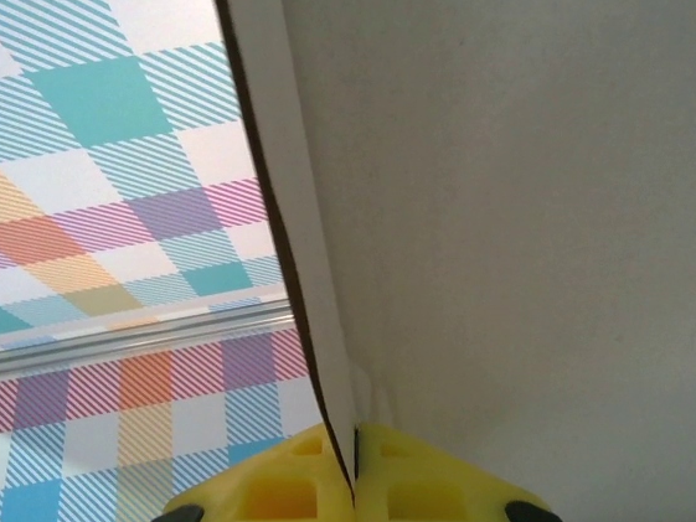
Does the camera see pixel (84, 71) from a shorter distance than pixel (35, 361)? Yes
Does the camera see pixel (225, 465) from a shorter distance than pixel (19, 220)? No
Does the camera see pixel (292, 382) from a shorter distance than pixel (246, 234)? No
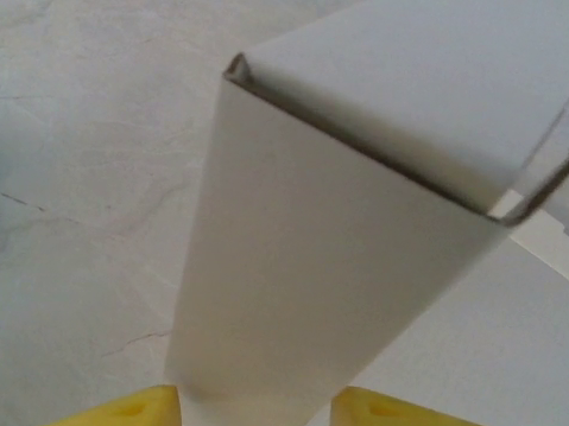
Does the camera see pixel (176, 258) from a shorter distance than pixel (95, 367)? No
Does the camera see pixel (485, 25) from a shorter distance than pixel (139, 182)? Yes
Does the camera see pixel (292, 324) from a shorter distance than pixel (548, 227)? Yes
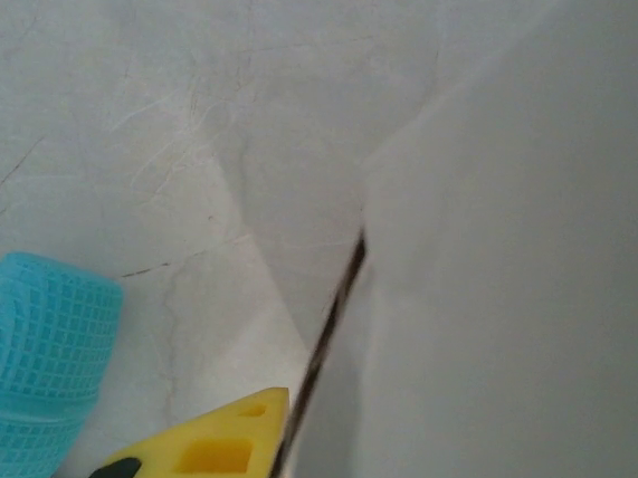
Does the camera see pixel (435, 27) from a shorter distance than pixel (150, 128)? No
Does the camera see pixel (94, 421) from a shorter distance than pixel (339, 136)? Yes
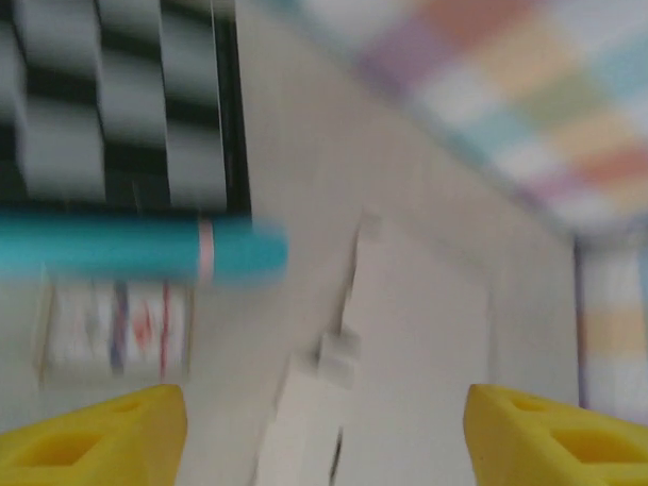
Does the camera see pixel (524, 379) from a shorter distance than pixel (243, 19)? No
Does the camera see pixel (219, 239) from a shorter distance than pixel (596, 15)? Yes
